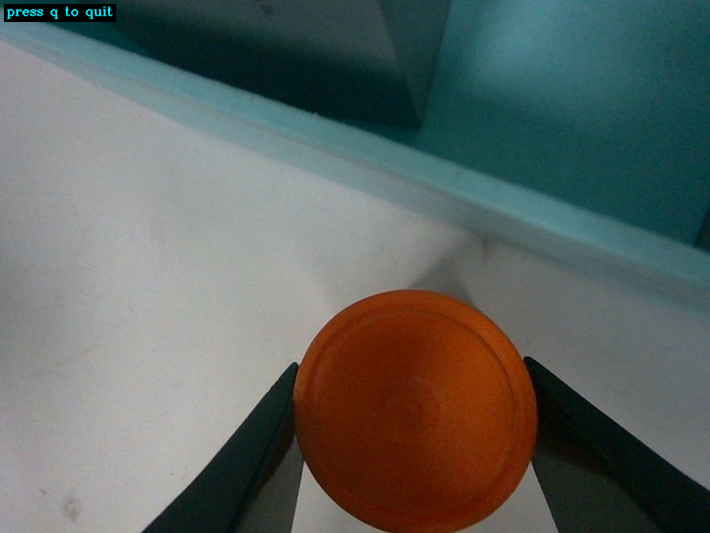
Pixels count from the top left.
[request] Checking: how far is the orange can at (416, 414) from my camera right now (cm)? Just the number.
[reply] 8.5
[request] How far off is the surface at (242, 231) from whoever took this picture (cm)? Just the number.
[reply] 18.0
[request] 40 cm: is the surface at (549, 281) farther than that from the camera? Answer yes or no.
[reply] No
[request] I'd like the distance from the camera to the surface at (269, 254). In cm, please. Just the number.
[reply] 17.6
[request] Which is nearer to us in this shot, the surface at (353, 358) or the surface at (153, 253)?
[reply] surface at (353, 358)
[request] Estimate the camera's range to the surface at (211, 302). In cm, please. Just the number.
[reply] 18.1
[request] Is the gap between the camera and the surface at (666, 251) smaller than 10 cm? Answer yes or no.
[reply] Yes
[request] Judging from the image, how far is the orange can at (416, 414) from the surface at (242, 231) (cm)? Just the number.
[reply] 11.9
